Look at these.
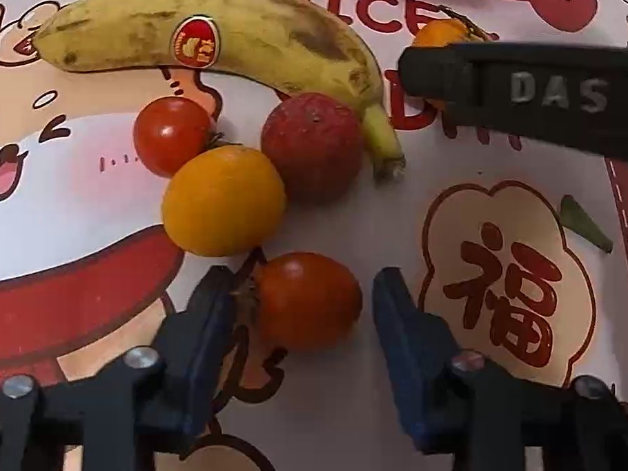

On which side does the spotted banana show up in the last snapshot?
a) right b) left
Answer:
b
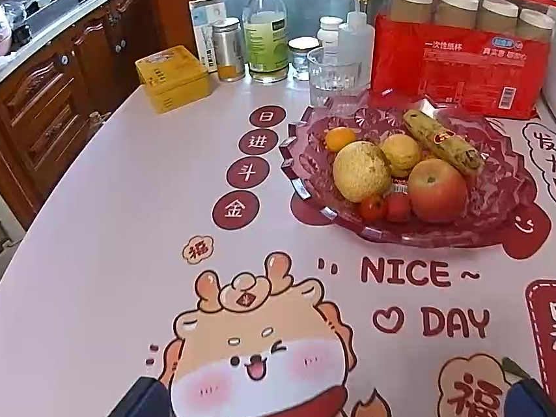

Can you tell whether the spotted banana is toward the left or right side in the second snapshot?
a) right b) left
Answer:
a
